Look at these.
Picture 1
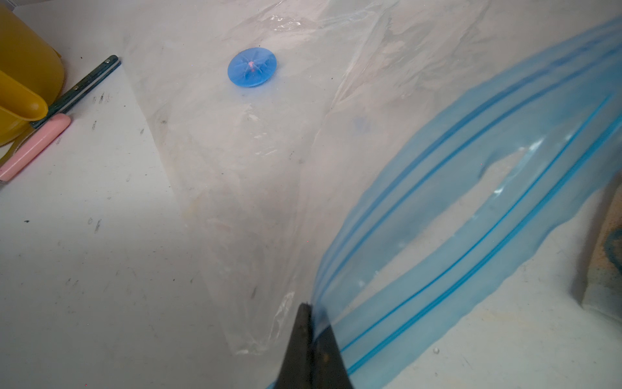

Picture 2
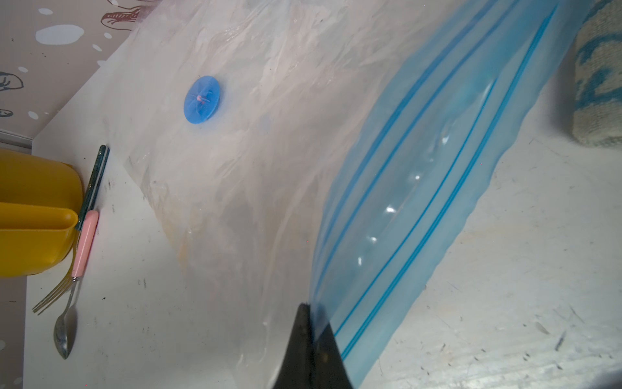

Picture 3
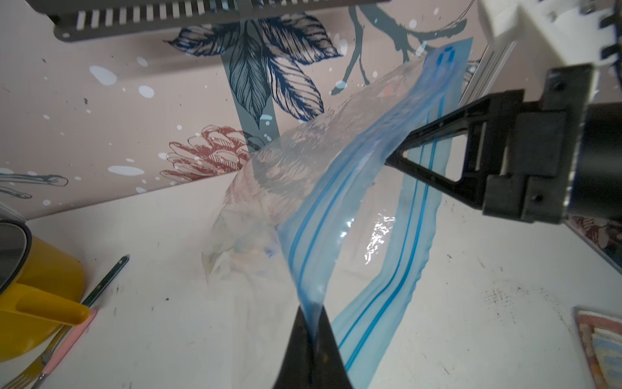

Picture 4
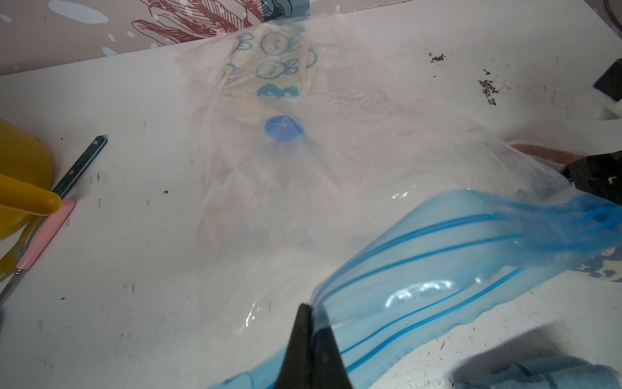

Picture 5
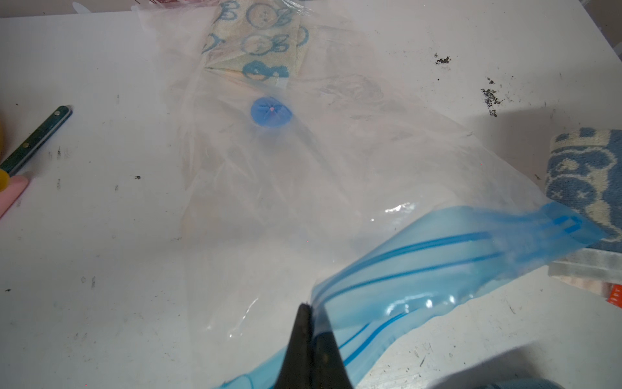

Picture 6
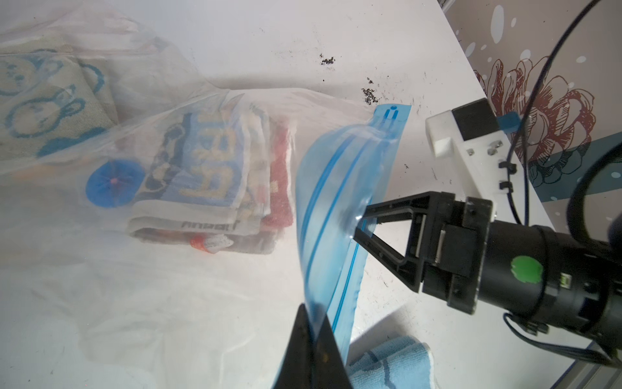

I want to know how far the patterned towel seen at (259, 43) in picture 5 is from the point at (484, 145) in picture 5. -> 35.8 cm
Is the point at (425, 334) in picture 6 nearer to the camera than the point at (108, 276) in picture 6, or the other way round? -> the point at (108, 276) in picture 6
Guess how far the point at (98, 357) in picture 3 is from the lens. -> 33.4 cm
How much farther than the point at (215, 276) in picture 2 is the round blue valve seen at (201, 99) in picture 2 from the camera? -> 4.6 cm
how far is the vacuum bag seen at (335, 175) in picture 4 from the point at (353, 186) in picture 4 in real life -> 2.6 cm
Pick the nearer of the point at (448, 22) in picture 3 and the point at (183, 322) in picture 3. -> the point at (183, 322) in picture 3
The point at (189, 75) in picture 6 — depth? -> 29.5 cm
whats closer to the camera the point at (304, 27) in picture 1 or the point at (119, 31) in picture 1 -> the point at (304, 27) in picture 1
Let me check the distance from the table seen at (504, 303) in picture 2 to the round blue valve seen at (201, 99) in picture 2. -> 31.8 cm
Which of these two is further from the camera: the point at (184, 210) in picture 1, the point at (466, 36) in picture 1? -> the point at (466, 36) in picture 1
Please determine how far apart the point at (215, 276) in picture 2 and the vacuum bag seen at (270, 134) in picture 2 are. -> 13.9 cm
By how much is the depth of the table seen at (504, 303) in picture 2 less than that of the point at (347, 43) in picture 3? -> 33.9 cm
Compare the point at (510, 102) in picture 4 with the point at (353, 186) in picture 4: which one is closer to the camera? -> the point at (353, 186) in picture 4
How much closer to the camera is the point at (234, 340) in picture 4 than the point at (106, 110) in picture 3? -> 18.4 cm
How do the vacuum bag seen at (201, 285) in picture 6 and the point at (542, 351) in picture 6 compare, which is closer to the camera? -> the vacuum bag seen at (201, 285) in picture 6
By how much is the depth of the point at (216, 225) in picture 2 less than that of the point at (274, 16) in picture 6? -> 14.2 cm
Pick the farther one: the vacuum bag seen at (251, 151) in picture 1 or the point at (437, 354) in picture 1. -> the vacuum bag seen at (251, 151) in picture 1
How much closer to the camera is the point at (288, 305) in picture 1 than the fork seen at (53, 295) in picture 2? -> 14.4 cm
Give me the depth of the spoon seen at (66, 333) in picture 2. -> 28.9 cm
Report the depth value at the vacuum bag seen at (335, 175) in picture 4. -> 29.6 cm
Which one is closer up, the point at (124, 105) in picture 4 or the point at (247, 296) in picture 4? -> the point at (247, 296) in picture 4
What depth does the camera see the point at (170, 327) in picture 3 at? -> 35.5 cm
